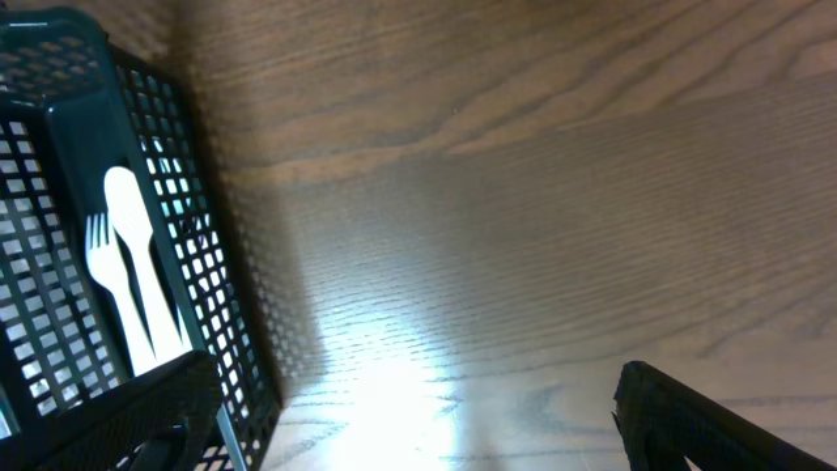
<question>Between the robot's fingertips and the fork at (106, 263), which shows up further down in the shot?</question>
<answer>The robot's fingertips.</answer>
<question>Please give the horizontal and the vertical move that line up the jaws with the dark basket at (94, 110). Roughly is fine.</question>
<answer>Left by 0.22 metres, up by 0.03 metres.</answer>
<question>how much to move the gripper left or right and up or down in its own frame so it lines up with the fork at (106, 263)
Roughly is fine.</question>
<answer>Left by 0.22 metres, down by 0.07 metres.</answer>
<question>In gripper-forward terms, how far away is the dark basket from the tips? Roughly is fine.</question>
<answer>0.22 metres.</answer>
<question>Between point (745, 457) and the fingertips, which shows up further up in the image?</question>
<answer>The fingertips.</answer>
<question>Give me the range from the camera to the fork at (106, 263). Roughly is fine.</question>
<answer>0.30 metres.</answer>
